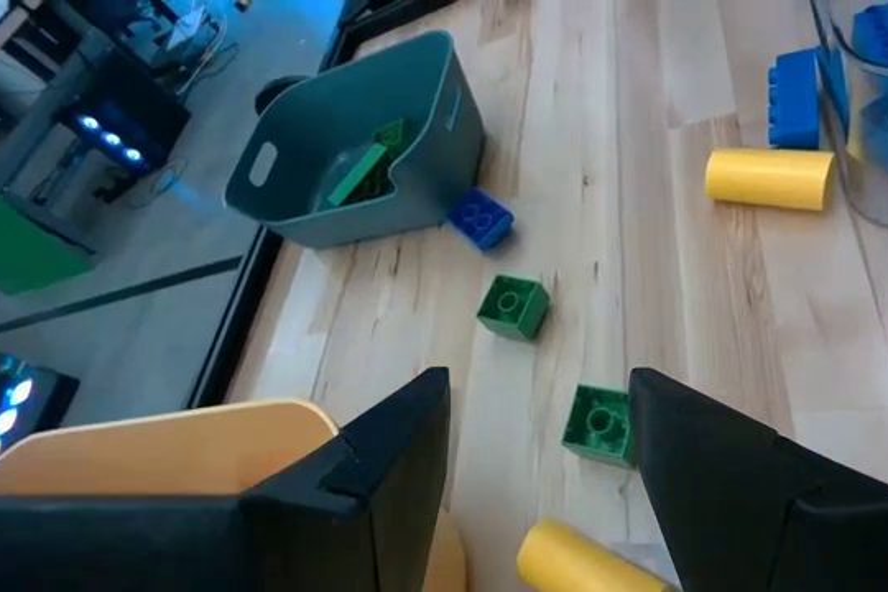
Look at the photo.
(1) Given the fingertips' 60 centimeters straight-line range, does the yellow cylinder at pixel x=762, y=178 lie out of range? Reply YES or NO.
Solution: NO.
(2) Judging by the image, which way, down or up, should the blue block at pixel x=791, y=76 go to reach the green square block at pixel x=513, y=306?
Solution: Down.
(3) what side of the gripper is the blue block at pixel x=791, y=76 on, horizontally speaking, in this image?
Solution: Right.
